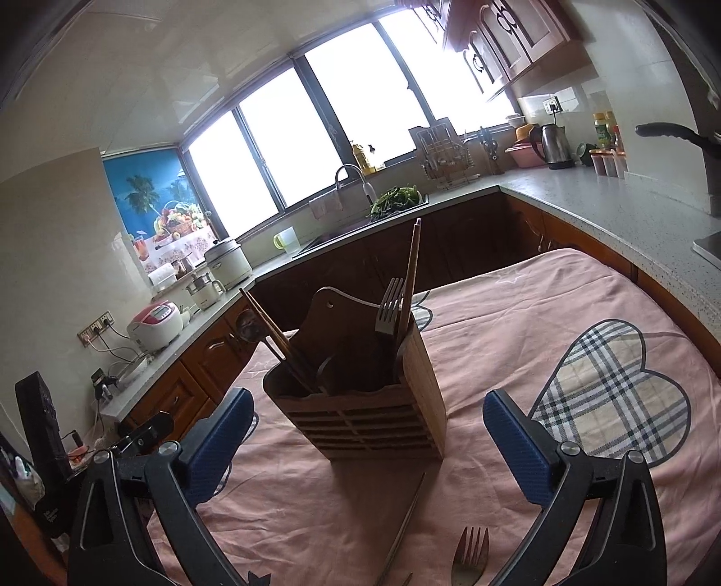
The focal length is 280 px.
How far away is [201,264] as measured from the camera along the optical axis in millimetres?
1828

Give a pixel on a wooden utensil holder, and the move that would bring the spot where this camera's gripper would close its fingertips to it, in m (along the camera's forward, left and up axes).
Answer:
[369,406], offset (0.091, -0.001, -0.044)

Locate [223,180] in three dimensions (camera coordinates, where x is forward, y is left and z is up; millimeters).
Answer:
(2032, 1263, 1139)

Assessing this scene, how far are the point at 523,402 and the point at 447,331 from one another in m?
0.19

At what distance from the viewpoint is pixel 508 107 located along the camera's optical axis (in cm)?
134.3

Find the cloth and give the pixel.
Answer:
[563, 315]

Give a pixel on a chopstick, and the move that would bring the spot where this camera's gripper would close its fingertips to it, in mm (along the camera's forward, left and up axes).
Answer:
[401,529], offset (59, -30, -159)

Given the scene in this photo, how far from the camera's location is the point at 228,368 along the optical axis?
3.996 feet

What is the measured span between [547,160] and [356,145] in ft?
3.89

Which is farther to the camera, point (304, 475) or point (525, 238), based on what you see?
point (525, 238)

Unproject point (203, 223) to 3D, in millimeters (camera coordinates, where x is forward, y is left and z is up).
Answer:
(2074, 1441, 761)

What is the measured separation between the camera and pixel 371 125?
165.1 cm

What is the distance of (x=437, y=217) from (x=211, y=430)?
1.27 m

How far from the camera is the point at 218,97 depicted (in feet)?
5.05

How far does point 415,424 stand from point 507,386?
0.438 feet

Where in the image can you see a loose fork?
(470, 556)

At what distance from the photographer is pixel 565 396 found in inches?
8.87

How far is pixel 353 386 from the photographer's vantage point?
9.45 inches

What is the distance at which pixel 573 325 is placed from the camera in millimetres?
296

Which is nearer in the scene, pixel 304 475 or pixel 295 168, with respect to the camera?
pixel 304 475

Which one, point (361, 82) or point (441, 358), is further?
point (361, 82)
